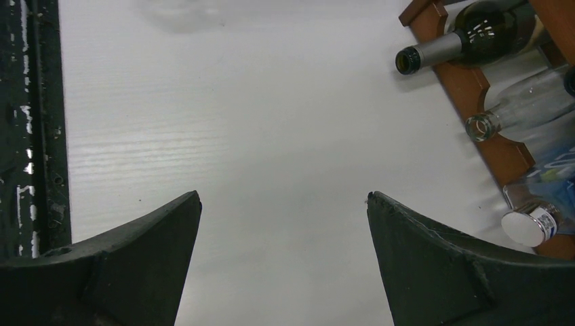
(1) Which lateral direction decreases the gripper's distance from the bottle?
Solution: right
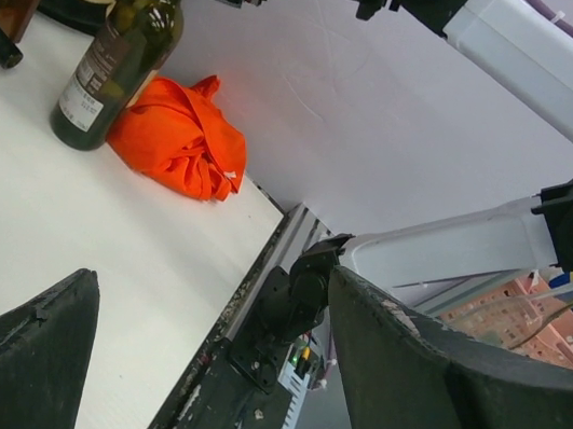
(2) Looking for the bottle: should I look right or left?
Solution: left
